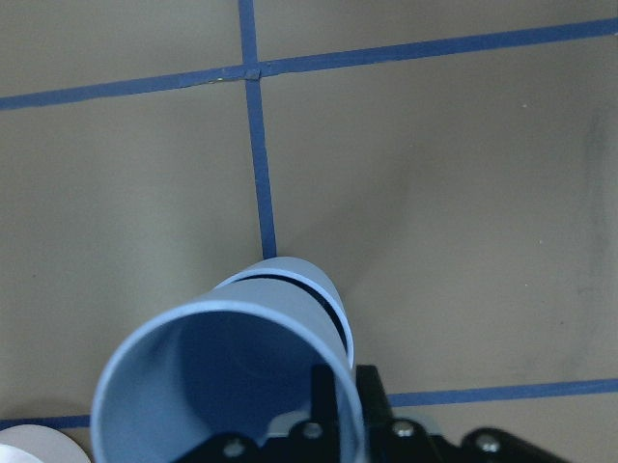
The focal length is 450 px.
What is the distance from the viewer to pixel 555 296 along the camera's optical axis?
0.991 feet

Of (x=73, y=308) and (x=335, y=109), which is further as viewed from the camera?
(x=73, y=308)

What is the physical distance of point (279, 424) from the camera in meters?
0.196

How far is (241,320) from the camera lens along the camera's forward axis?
0.247 metres

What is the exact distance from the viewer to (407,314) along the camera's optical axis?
1.020 ft

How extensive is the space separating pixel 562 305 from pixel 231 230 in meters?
0.231

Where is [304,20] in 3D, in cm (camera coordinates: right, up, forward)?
(-0.4, 13.9, 29.6)

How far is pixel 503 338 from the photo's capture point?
0.308 m

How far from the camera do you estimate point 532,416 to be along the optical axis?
0.312 meters

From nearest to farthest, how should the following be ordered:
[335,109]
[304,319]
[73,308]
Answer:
[304,319] < [335,109] < [73,308]

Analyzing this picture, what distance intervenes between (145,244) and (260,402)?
0.502 ft

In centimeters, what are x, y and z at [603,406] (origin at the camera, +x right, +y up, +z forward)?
(20.1, -12.1, 30.8)

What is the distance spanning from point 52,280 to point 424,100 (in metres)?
0.292

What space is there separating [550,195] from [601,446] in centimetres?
18.0

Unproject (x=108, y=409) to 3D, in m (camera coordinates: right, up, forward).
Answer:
(-0.067, -0.059, 0.149)

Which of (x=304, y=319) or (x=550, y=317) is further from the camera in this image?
(x=550, y=317)

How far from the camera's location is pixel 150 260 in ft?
1.053

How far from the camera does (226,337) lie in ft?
0.798

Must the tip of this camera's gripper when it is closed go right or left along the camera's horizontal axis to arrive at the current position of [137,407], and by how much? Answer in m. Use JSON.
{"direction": "left", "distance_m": 0.075}

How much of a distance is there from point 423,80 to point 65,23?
248 mm

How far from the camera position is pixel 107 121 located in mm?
313

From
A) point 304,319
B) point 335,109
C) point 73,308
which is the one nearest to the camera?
point 304,319

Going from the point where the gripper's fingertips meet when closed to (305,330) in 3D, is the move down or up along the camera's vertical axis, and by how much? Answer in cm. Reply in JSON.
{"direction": "up", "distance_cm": 2.6}

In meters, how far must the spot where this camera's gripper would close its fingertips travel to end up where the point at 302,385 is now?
0.082

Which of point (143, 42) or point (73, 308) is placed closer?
point (143, 42)

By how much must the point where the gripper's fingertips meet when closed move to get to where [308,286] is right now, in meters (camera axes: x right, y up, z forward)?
(-0.013, 0.024, 0.110)

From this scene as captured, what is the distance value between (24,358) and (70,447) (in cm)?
7.5
